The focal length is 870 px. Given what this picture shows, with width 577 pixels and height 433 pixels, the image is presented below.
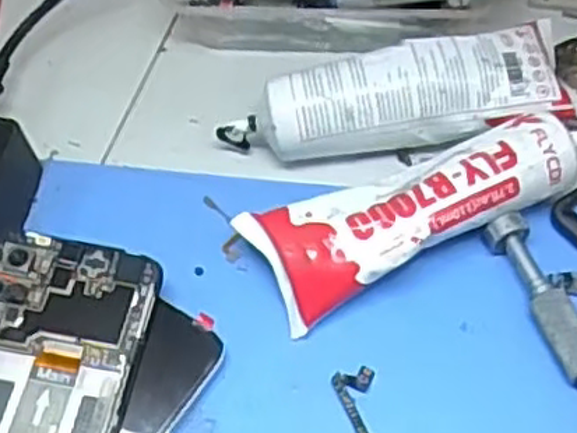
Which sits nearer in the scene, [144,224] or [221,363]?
[221,363]

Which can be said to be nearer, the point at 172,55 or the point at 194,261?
the point at 194,261

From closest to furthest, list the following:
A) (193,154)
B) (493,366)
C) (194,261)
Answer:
(493,366) < (194,261) < (193,154)

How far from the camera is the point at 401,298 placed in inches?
13.93

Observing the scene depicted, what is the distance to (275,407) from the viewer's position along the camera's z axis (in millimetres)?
330

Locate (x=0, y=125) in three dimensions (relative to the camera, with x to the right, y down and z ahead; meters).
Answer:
(-0.124, -0.039, 0.384)

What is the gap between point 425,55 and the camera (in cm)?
38.9

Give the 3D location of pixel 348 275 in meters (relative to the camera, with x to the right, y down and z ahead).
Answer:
(0.023, 0.023, 0.340)

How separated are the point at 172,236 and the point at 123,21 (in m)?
0.152

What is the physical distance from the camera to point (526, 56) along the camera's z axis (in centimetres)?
39.2

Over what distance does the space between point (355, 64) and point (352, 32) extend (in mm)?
59

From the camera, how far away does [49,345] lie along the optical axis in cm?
33.0

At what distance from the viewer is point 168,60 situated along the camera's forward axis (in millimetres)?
456

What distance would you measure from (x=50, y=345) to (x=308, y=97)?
0.150m

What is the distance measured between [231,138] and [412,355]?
0.137m

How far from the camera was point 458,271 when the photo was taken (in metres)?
0.360

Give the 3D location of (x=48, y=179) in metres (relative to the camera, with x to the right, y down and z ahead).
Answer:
(-0.109, -0.017, 0.404)

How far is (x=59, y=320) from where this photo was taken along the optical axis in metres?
0.335

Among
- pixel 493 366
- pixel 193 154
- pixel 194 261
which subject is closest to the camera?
pixel 493 366

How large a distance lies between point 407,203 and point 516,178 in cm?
4.7

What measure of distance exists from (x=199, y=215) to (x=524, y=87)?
15.6 cm

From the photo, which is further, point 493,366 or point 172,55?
point 172,55

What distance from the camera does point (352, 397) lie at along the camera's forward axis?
0.331 metres
